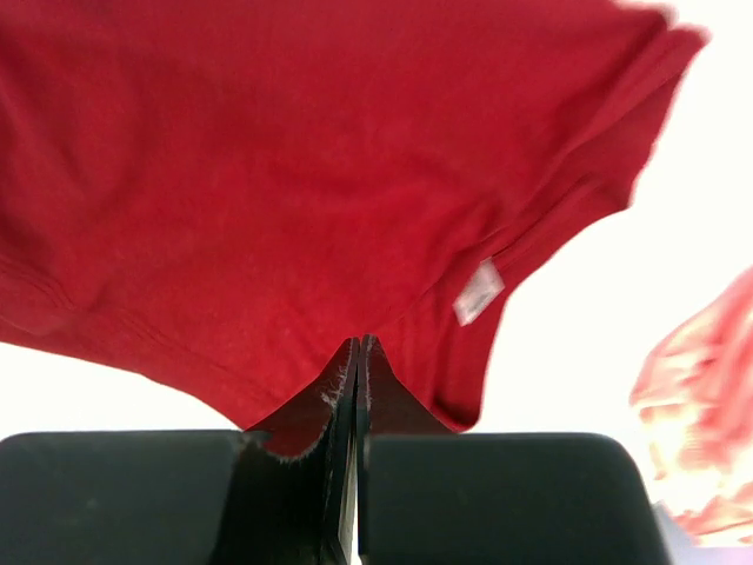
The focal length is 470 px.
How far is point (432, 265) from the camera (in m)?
0.225
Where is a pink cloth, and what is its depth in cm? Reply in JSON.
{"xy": [693, 401], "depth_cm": 28.0}
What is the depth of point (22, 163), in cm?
18.2
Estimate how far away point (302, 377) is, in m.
0.253
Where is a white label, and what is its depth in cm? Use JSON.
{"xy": [477, 291], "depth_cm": 23.6}
